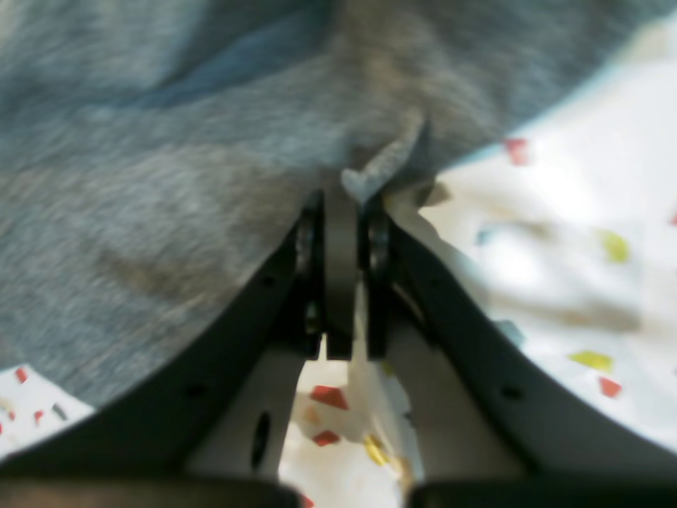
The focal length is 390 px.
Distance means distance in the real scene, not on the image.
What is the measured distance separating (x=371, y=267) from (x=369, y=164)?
3.6 centimetres

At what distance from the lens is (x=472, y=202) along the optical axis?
4.47 inches

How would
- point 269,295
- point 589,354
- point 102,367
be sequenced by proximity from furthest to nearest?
1. point 102,367
2. point 589,354
3. point 269,295

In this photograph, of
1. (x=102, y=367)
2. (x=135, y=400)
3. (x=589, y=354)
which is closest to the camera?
(x=135, y=400)

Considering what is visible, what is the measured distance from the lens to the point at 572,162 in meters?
0.104

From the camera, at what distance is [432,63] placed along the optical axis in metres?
0.104

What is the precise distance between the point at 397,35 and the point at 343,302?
7.4 centimetres

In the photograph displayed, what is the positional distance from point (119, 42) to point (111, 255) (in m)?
0.069

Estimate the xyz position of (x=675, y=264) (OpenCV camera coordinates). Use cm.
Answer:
(9.2, 0.3, 10.2)

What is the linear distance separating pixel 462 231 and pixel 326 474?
0.109 m

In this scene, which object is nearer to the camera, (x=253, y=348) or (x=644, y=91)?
(x=253, y=348)

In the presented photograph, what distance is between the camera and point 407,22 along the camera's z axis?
10.4 cm

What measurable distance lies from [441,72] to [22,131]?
0.144 m

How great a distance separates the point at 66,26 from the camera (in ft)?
0.407

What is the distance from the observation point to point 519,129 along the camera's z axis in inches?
4.02

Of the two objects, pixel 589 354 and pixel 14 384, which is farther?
pixel 14 384

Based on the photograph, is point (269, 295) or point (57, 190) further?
point (57, 190)

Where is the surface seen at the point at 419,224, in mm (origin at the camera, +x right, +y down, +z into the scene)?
(24, -9, 114)

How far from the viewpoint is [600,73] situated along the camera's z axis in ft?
0.322

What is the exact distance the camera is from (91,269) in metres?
0.142

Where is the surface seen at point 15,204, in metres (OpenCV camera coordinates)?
(-0.119, -0.018, 0.146)

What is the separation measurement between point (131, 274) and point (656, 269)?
16.6cm

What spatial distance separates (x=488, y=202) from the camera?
11.3 centimetres
